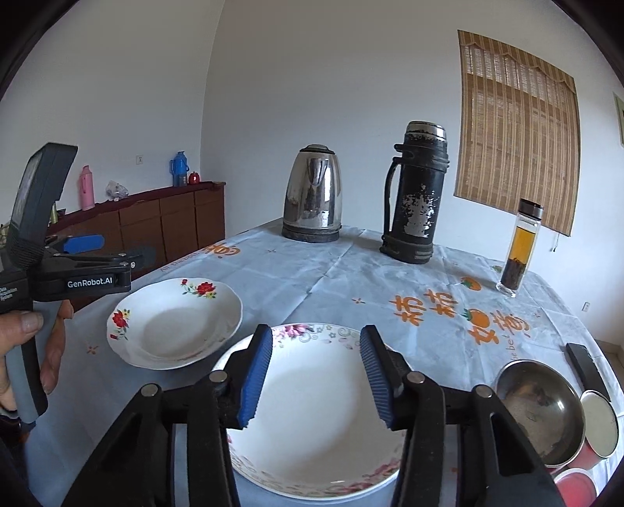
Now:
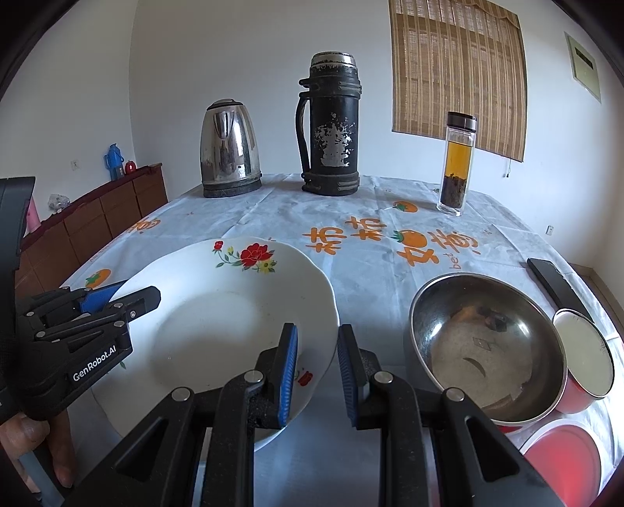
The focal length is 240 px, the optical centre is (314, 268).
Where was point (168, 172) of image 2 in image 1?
[228, 193]
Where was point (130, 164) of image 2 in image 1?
[194, 175]
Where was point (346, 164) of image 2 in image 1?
[426, 235]
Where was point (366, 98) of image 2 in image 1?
hidden
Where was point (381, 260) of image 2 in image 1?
[454, 336]
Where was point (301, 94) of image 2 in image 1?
[394, 159]
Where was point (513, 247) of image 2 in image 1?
[556, 332]
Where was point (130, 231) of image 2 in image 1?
[206, 252]
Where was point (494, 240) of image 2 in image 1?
[542, 324]
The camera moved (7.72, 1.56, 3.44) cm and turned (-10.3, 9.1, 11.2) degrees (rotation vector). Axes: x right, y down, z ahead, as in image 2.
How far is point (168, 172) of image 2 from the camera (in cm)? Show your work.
Same point in image 1: (228, 193)
Lens distortion: too large to triangulate
Depth ≈ 196.7 cm
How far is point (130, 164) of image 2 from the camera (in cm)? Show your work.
Same point in image 1: (194, 175)
Lens distortion: too large to triangulate
Depth ≈ 166.4 cm
